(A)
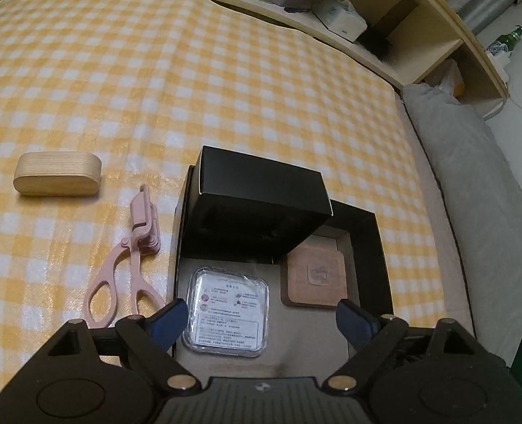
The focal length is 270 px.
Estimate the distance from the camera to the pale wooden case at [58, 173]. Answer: Somewhere near 17 cm.
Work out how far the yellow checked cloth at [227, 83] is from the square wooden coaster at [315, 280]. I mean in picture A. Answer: Estimated: 28 cm.
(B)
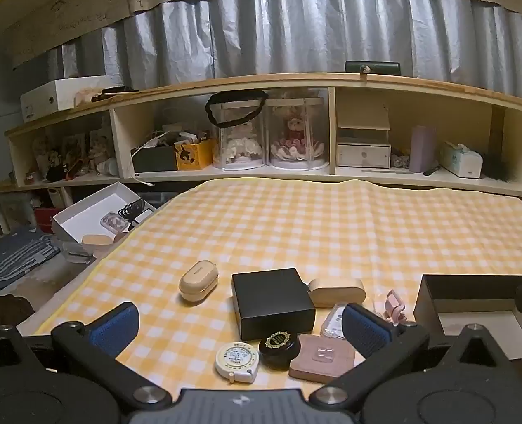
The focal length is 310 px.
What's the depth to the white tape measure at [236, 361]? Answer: Roughly 32 cm.
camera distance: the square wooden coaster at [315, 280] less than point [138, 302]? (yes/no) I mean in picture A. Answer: No.
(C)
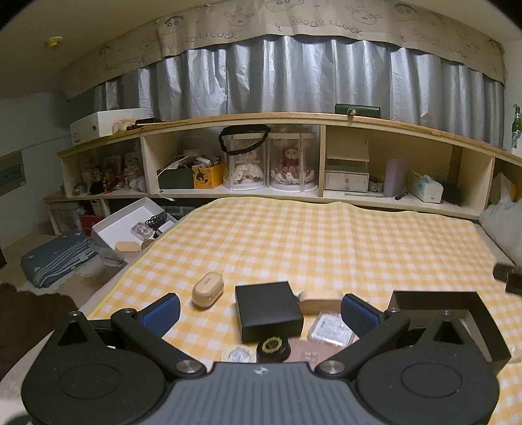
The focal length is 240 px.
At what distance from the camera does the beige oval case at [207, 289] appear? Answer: The depth is 42 cm.
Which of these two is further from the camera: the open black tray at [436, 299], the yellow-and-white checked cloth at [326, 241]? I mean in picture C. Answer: The yellow-and-white checked cloth.
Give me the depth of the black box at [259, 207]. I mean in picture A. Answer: It's 18 cm away.
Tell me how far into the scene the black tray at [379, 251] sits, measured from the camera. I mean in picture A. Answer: Somewhere near 25 cm.
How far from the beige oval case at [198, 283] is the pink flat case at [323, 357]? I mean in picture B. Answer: They're about 21 cm apart.
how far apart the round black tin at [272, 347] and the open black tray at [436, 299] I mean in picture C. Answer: That's roughly 31 cm.
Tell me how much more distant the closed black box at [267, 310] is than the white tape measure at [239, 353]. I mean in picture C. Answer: Just about 5 cm.
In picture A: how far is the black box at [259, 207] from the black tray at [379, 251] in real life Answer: I'd say 15 cm.
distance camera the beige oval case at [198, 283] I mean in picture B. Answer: 44 cm or so.
